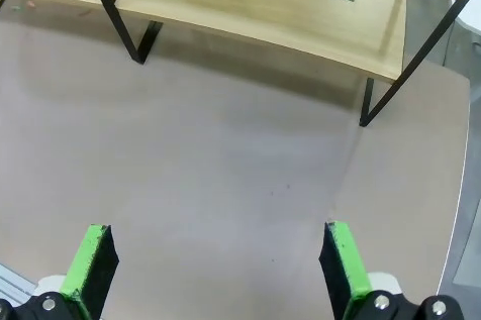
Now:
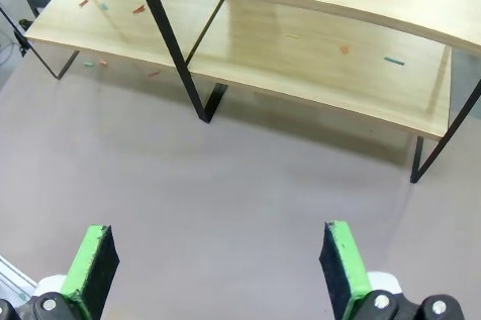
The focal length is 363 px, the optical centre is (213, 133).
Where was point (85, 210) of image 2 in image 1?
[18, 165]
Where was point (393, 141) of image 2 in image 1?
[341, 82]
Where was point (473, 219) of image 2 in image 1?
[427, 166]
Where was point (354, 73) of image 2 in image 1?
[299, 8]
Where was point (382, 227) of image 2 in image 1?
[330, 173]
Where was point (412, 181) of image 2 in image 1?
[362, 124]
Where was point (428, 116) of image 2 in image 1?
[381, 57]
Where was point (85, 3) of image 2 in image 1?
out of view
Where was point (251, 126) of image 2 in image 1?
[187, 66]
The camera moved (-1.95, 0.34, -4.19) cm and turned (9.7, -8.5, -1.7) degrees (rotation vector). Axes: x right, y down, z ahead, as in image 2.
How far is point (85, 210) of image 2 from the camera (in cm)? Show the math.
Same point in image 1: (18, 165)
Lens distortion: too large to triangulate
Depth by eye ≈ 65.6 cm
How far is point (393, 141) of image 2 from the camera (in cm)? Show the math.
Same point in image 1: (341, 82)
Lens distortion: too large to triangulate
Depth by eye ≈ 59.3 cm
